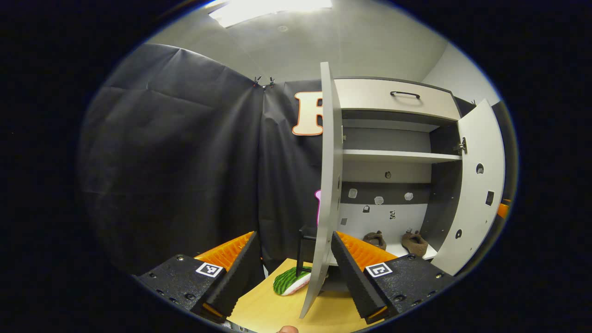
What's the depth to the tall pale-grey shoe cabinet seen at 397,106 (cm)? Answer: 35.4 cm.
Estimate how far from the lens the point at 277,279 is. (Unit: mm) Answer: 480 mm.
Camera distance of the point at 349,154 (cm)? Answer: 44.8 cm.
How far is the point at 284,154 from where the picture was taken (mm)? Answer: 791 mm.
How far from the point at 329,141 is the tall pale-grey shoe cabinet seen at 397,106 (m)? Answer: 0.375 m.
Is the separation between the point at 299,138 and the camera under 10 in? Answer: Nope.
